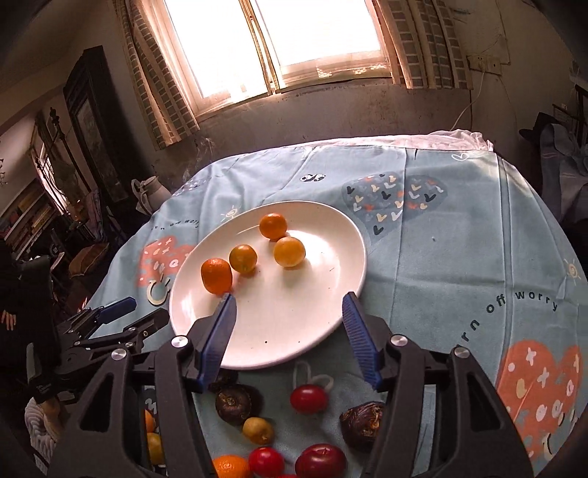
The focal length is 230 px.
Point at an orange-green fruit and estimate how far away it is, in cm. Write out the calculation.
Position in the image: (289, 249)
Edges: (273, 252), (305, 252)
Span in the image = 305 − 273 = 32 px
Real span ≈ 3.8 cm
Distance = focal length × real span / span in the image = 230 × 3.8 / 32 = 27.3 cm
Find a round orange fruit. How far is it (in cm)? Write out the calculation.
Position in the image: (272, 224)
Edges: (259, 226), (287, 226)
Span in the image = 287 − 259 = 28 px
Real span ≈ 4.1 cm
Distance = focal length × real span / span in the image = 230 × 4.1 / 28 = 33.7 cm
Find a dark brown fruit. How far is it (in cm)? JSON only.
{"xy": [360, 422], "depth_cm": 12.4}
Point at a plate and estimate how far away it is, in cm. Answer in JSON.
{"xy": [286, 309], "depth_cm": 24.1}
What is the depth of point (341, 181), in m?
0.404
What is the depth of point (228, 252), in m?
0.344
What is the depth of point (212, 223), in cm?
41.2
